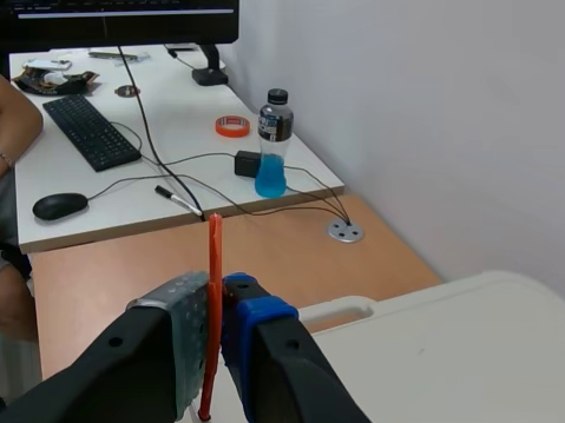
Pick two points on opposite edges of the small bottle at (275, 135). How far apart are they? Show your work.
True span ≈ 22.0 cm
Edges: (272, 197), (278, 90)
Span in pixels = sqrt((278 - 272)^2 + (197 - 90)^2) = 107 px
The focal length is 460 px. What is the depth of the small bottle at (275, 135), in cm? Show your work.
Depth = focal length * true span / span in pixels = 460 * 22.0 / 107 = 94.6 cm
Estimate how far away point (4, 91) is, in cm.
105.8
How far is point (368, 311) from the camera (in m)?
0.490
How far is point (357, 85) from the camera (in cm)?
94.8
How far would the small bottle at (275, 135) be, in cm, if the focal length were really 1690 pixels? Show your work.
Depth = focal length * true span / span in pixels = 1690 * 22.0 / 107 = 347.5 cm
